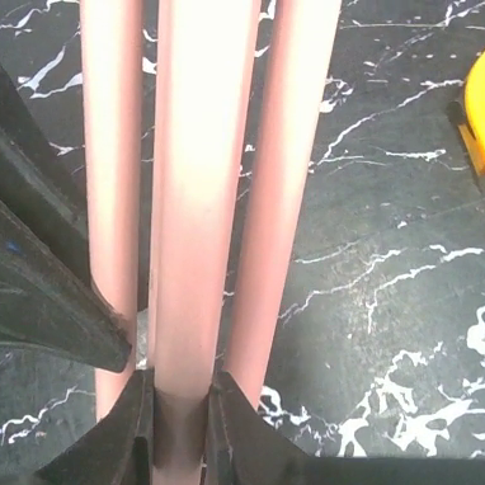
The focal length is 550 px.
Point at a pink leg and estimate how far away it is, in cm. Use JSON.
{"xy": [276, 180], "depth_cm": 11.9}
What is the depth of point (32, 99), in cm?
30.2
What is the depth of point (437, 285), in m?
0.26
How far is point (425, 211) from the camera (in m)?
0.26
